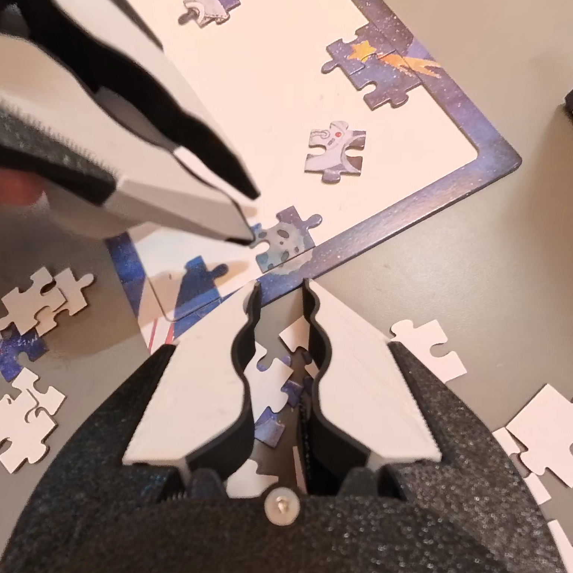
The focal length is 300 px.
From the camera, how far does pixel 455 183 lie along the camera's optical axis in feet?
0.531

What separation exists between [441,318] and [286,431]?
0.091 metres

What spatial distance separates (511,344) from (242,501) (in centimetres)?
14.0

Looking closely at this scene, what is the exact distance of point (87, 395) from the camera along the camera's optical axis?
0.497 feet

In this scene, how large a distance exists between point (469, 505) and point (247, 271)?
0.132 meters

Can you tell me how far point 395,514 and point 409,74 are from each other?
21.6 centimetres

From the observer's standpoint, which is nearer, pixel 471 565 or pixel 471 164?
pixel 471 565

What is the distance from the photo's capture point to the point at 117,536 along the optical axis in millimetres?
44

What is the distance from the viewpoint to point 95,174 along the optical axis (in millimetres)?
88

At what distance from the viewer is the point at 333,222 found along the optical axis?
165 mm

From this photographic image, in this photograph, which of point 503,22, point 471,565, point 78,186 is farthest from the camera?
point 503,22

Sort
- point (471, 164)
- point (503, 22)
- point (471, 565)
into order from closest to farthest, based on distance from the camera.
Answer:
point (471, 565) < point (471, 164) < point (503, 22)

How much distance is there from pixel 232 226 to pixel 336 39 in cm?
15.2

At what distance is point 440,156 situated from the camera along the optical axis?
0.168 metres

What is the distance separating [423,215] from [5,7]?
0.176 metres

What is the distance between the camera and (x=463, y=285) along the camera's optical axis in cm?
14.6

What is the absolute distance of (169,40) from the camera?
0.217m

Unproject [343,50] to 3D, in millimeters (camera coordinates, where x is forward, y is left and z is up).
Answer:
(196, -34, 140)

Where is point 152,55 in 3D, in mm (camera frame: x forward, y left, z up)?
(122, 50, 85)

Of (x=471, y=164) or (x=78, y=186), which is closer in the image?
(x=78, y=186)

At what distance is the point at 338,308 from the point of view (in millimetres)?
110

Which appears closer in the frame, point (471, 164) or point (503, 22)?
point (471, 164)

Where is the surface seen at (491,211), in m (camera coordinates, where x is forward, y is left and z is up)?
(0.156, -0.103, 0.036)
